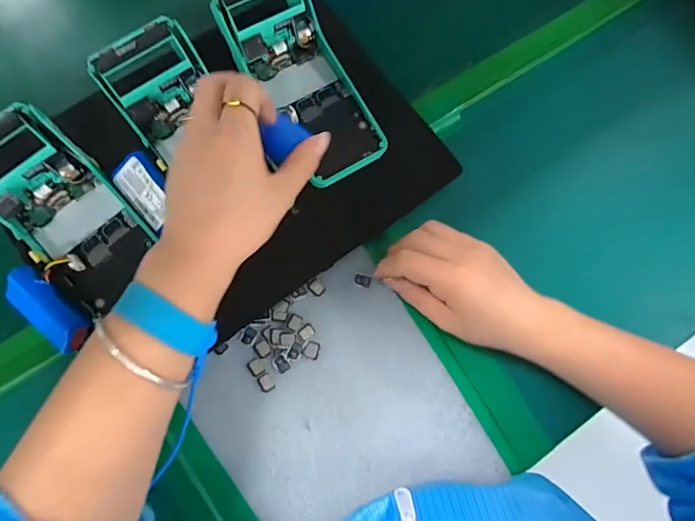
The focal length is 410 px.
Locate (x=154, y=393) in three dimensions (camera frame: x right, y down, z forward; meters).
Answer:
(-0.111, 0.076, 0.234)

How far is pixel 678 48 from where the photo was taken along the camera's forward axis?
0.436 m

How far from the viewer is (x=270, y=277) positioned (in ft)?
1.199

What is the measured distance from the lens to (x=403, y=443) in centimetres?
33.3

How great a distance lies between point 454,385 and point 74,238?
1.088 ft

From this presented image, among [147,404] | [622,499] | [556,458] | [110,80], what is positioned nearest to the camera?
[147,404]

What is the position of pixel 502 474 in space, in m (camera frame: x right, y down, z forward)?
(0.124, 0.171, 0.326)

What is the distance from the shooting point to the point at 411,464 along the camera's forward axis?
32.9cm

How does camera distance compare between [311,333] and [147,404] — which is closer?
[147,404]

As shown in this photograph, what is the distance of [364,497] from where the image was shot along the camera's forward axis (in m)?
0.319

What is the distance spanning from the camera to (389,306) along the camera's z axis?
13.86 inches

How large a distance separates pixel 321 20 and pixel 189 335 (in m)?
0.276

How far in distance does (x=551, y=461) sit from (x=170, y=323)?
51.2cm

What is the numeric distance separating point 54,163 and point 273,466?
0.286 metres

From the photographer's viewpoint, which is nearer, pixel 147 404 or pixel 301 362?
pixel 147 404

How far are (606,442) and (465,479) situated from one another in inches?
10.77

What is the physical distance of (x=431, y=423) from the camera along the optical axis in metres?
0.339

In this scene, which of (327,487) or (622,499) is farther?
(622,499)

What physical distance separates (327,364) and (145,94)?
0.257 metres

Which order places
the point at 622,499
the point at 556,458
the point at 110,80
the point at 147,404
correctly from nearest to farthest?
the point at 147,404 < the point at 110,80 < the point at 622,499 < the point at 556,458

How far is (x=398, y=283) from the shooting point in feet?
1.063

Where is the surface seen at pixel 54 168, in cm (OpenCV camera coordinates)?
(-22.1, -7.0, 30.8)

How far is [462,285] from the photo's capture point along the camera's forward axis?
0.299 m
